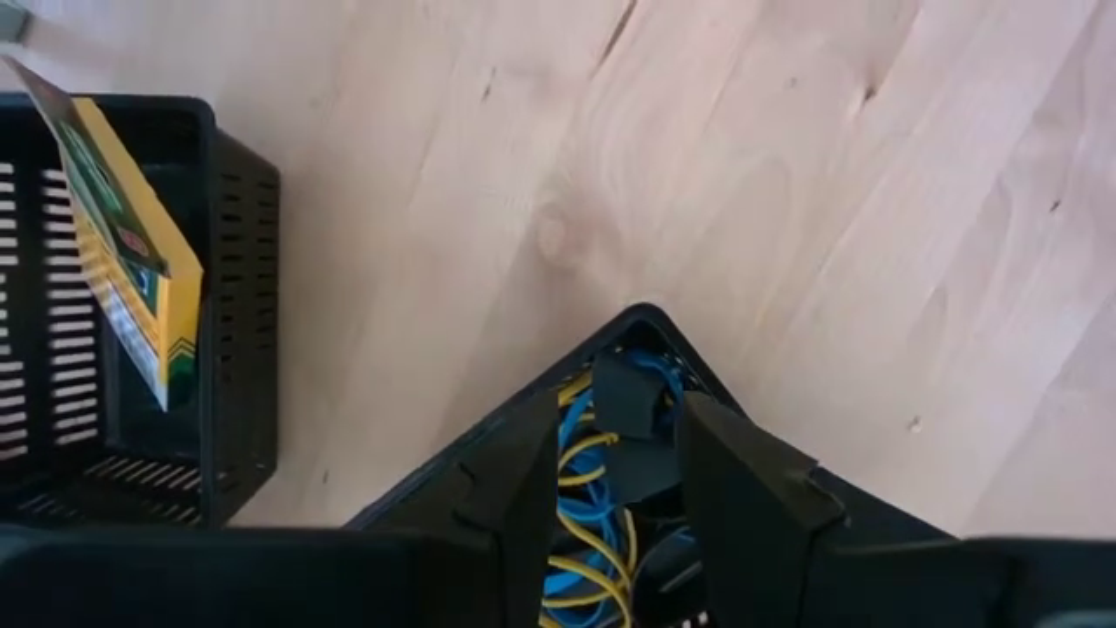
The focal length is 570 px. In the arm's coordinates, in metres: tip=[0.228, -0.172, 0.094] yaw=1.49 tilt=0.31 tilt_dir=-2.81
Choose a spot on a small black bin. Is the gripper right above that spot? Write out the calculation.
Small black bin: at (644, 332)
Going straight down, the gripper lands at: (623, 373)
Error right in the picture: about 0.006 m
Error up in the picture: about 0.012 m
Picture right, in the arm's axes = (cos(yaw), sin(yaw)) = (cos(1.49), sin(1.49)) = (0.081, 0.997)
Picture up, in the arm's axes = (-sin(yaw), cos(yaw)) = (-0.997, 0.081)
Move = error right * picture right + error up * picture up = 0.006 * (0.081, 0.997) + 0.012 * (-0.997, 0.081) = (-0.011, 0.007) m
Goal = tip + move = (0.228, -0.172) + (-0.011, 0.007) = (0.217, -0.165) m
Length of the move = sqrt((-0.011)^2 + 0.007^2) = 0.013 m
Lined up (within 0.02 m)? 0.013 < 0.02, so yes
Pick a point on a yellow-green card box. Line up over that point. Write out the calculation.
Yellow-green card box: at (122, 246)
Going straight down, the gripper lands at: (623, 373)
Error right in the picture: about -0.141 m
Error up in the picture: about 0.037 m
Picture right, in the arm's axes = (cos(yaw), sin(yaw)) = (cos(1.49), sin(1.49)) = (0.081, 0.997)
Picture up, in the arm's axes = (-sin(yaw), cos(yaw)) = (-0.997, 0.081)
Move = error right * picture right + error up * picture up = -0.141 * (0.081, 0.997) + 0.037 * (-0.997, 0.081) = (-0.048, -0.138) m
Goal = tip + move = (0.228, -0.172) + (-0.048, -0.138) = (0.180, -0.310) m
Length of the move = sqrt((-0.048)^2 + (-0.138)^2) = 0.146 m
Lined up before the move (within 0.02 m)? 0.146 >= 0.02, so no
